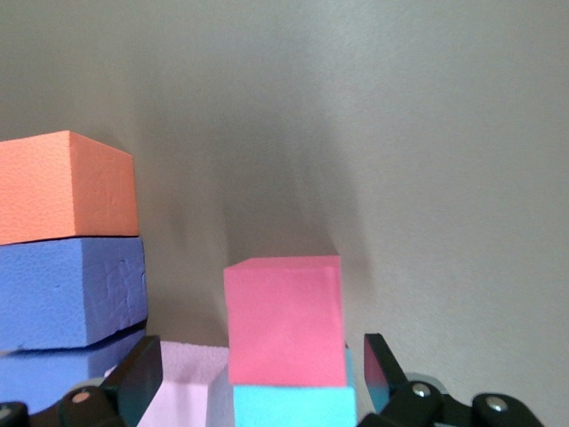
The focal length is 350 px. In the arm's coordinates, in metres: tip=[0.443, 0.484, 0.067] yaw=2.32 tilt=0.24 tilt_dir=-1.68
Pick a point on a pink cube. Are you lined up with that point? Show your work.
Pink cube: at (283, 302)
Where the gripper would land: (264, 340)
Gap right in the image ≈ 0.009 m
Gap up in the image ≈ 0.019 m
Image right, in the arm's axes = (cos(yaw), sin(yaw)) = (cos(2.32), sin(2.32)) = (-0.681, 0.732)
Image up, in the arm's axes = (-sin(yaw), cos(yaw)) = (-0.732, -0.681)
Move = gap right × image right + gap up × image up = 0.009 × (-0.681, 0.732) + 0.019 × (-0.732, -0.681) = (-0.020, -0.006) m
Goal = tip + move = (0.443, 0.484) + (-0.020, -0.006) = (0.423, 0.478) m
Distance to move = √((-0.020)² + (-0.006)²) = 0.021 m
Lined up (within 0.02 m)? 0.021 ≥ 0.02, so no
